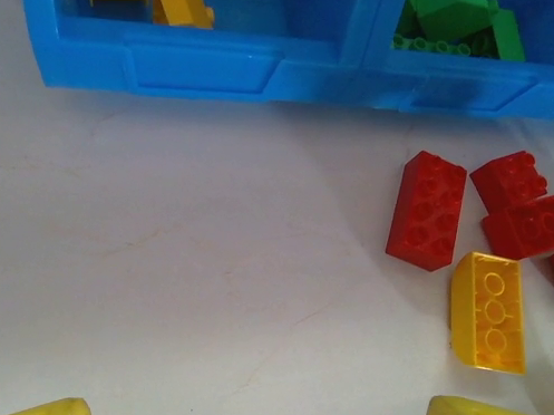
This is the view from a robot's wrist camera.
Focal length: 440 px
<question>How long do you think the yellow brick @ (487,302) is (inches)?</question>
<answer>2.5 in</answer>
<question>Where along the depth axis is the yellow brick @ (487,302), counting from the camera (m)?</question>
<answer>0.239 m</answer>
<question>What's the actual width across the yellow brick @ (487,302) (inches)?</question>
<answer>1.4 in</answer>
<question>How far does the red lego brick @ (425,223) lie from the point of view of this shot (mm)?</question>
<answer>244 mm</answer>
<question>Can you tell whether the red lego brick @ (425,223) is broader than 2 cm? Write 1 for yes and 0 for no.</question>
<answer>1</answer>
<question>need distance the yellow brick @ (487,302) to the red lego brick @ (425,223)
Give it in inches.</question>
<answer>2.2 in</answer>
